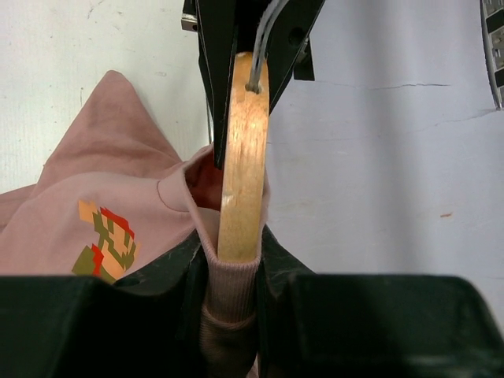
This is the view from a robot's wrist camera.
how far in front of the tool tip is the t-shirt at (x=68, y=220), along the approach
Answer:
approximately 9.3 centimetres
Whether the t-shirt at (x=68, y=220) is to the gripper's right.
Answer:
no
